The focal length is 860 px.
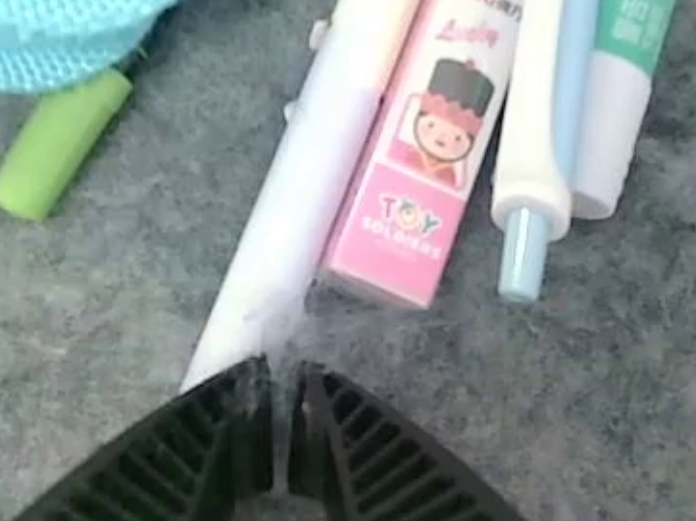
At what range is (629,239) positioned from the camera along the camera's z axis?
0.147 m

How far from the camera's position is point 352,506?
99mm

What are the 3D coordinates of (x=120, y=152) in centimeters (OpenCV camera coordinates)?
(-3.6, -1.7, 13.5)

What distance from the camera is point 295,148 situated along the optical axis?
0.129 meters

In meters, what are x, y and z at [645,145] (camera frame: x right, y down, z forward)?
(0.051, -0.020, 0.149)

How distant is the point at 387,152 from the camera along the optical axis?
0.127 metres

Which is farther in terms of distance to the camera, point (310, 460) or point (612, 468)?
point (612, 468)

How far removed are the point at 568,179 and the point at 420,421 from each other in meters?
0.045

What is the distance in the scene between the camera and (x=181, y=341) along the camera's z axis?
0.134 meters

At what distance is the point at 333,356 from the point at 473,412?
2.5 centimetres

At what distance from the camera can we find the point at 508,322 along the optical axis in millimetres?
143

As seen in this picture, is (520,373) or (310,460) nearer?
(310,460)

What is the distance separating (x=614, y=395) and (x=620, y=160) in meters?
0.041

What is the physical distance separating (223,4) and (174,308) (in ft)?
0.162

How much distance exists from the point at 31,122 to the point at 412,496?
0.077 m

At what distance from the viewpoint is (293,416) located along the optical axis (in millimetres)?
132

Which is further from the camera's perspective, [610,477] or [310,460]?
[610,477]

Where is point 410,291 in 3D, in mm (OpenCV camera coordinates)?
(9, 4, 127)

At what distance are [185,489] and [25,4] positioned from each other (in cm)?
6.5

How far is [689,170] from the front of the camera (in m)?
0.150

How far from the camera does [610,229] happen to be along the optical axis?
147 mm
